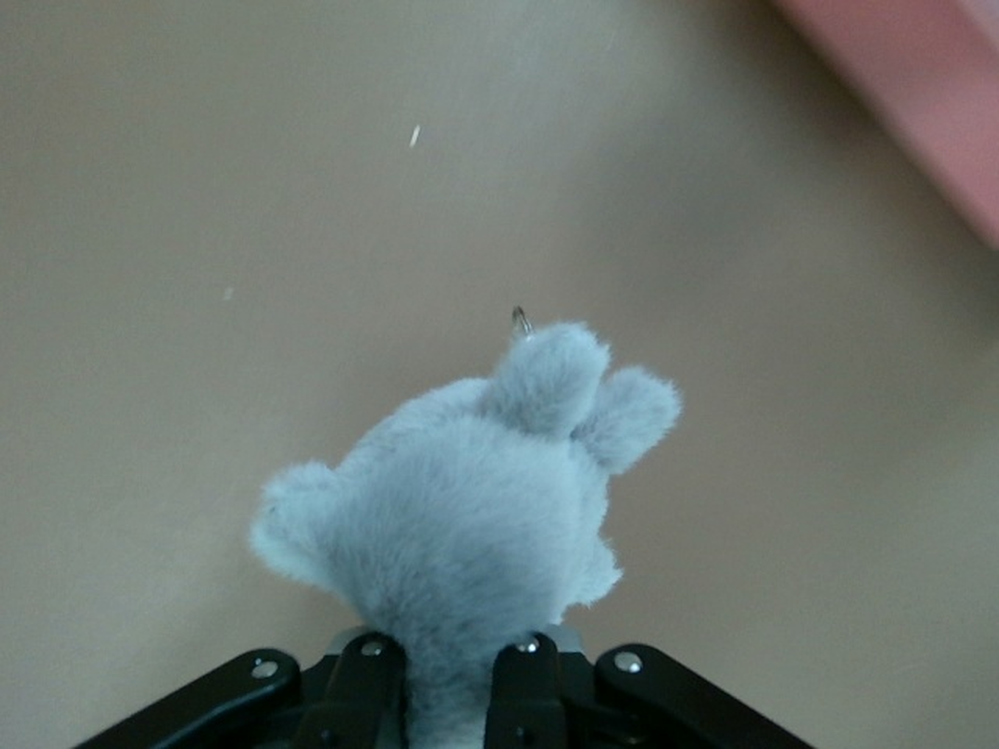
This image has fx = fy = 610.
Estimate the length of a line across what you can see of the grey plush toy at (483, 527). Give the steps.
Actual size: about 9.5 cm
Opposite edges: (366, 621), (667, 381)
Size in the image = sqrt((667 - 366)^2 + (621 - 381)^2) = 385 px
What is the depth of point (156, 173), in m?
0.313
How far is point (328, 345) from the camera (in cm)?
33.5
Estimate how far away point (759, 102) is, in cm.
31.7
